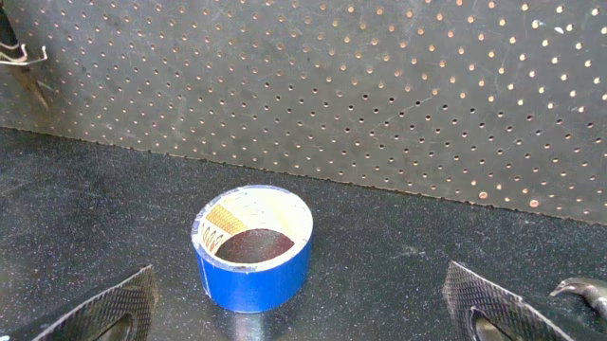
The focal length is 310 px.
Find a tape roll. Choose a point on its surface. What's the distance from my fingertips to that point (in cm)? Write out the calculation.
Where the fingertips would meet: at (302, 268), depth ≈ 9.9 cm
Tape roll: at (253, 278), depth ≈ 20.3 cm
Forward = object depth - fingertip depth = 20.3 - 9.9 = 10.4 cm
Right of the fingertips ≈ -3.2 cm
Down from the fingertips ≈ 3.8 cm
Straight-line distance = √(forward² + right² + down²) = √(10.4² + (-3.2)² + 3.8²) = 11.5 cm
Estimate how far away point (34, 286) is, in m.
0.235
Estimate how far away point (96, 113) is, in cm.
38.6
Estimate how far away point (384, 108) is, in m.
0.308
